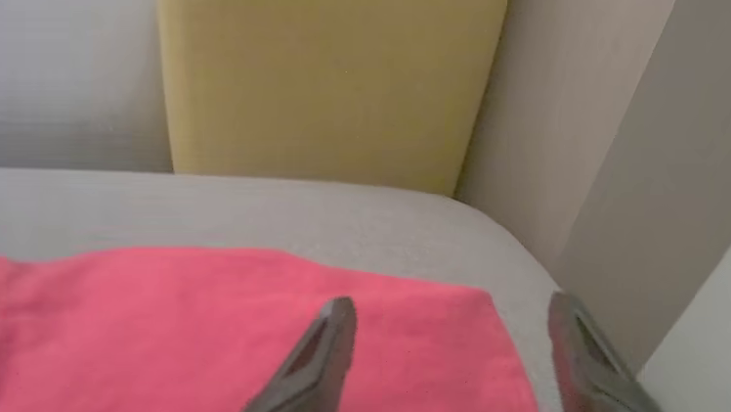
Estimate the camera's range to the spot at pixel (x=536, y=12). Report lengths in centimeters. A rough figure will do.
46 cm.
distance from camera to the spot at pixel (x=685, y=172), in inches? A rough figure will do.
16 in.
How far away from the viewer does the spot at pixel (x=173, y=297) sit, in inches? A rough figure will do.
7 in.
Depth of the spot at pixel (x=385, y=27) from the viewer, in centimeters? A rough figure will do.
45 cm.
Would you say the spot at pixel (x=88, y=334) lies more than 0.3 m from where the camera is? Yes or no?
No.
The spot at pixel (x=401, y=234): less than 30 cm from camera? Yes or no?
No.
